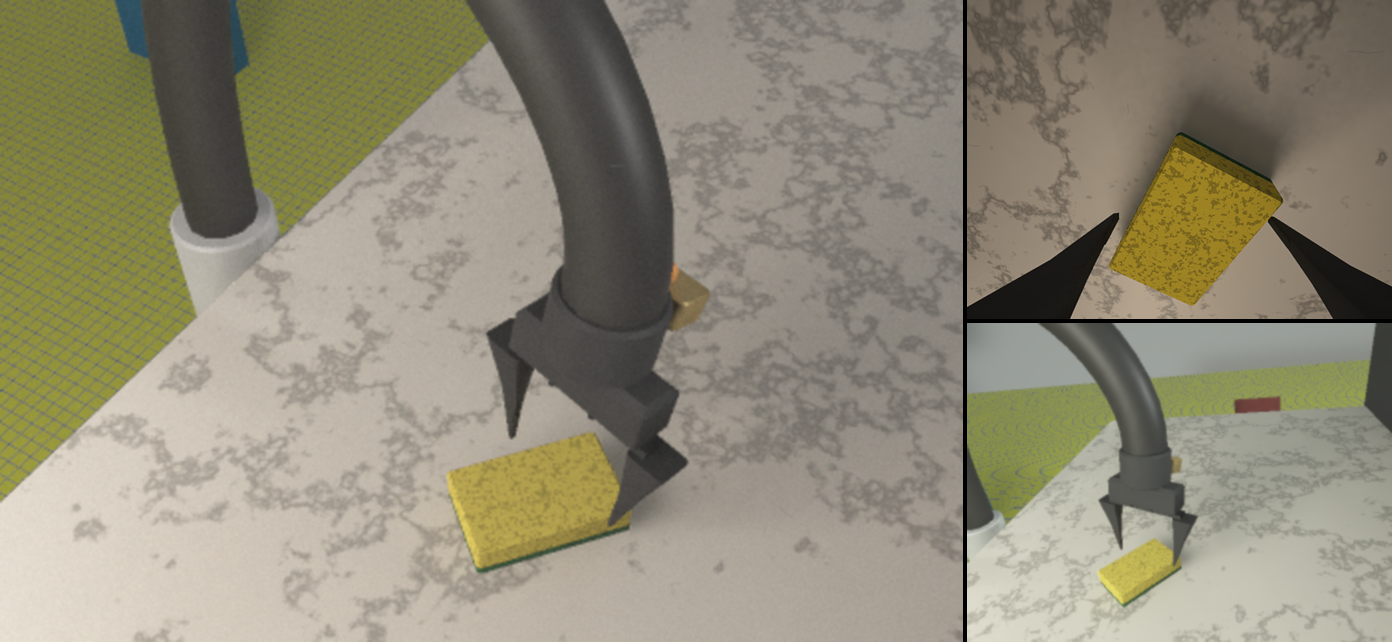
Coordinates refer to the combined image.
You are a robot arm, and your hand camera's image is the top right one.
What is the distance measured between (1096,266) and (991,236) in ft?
0.32

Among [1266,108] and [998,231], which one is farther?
[998,231]

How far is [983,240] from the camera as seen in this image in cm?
19.5

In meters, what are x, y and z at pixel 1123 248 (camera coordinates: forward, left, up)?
(0.146, 0.038, -0.060)

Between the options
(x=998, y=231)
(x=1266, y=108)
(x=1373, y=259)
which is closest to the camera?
(x=1266, y=108)

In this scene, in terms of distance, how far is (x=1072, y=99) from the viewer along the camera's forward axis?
0.452 ft

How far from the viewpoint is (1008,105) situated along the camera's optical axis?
0.14 metres

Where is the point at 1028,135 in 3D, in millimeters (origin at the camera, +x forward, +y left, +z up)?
(151, 106, 17)

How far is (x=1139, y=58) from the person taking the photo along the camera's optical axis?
124mm

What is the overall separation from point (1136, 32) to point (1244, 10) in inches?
2.30

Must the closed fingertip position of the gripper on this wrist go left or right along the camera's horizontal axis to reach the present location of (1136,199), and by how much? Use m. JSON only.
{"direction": "left", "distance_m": 0.041}

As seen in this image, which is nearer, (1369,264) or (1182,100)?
(1182,100)

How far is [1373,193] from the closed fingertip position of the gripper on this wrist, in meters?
0.12

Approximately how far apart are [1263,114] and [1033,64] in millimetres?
143

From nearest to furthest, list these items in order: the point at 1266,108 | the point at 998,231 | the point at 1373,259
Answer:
the point at 1266,108 < the point at 1373,259 < the point at 998,231

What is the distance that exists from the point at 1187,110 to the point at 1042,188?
127mm

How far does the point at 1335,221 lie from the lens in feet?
0.49

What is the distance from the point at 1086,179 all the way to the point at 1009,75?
0.08m

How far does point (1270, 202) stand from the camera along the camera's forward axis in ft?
0.40

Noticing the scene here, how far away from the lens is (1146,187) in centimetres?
15.6

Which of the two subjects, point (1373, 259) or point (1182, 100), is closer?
point (1182, 100)

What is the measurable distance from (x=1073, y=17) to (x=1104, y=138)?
0.232 feet

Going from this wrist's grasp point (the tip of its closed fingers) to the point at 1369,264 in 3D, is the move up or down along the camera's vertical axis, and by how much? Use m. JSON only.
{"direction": "down", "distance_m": 0.043}

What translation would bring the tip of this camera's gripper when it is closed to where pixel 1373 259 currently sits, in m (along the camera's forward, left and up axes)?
(0.027, -0.135, -0.038)

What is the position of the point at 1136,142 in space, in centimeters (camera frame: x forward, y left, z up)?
(14.4, 2.9, 1.1)

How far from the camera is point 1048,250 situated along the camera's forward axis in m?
0.19

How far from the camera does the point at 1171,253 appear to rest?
0.14 metres
